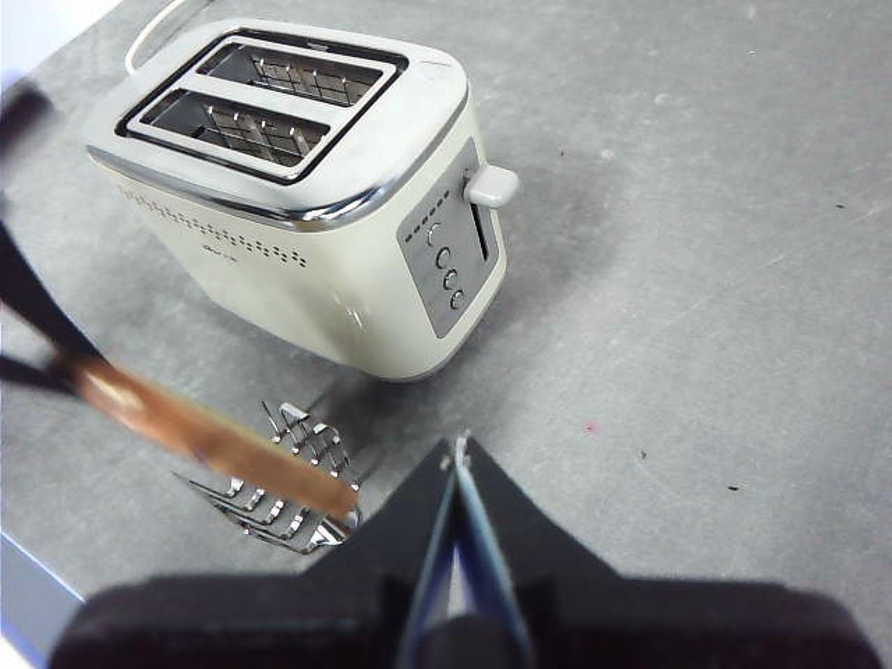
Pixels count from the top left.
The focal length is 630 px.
Verify: width of the lever > 6.1cm? Answer yes or no.

No.

how far away is the rack from the camera in this shot

41cm.

Farther one, the lever or the toaster?

The lever.

Let me check the distance from the rack @ (297, 524) to the toaster @ (321, 211).

21cm.

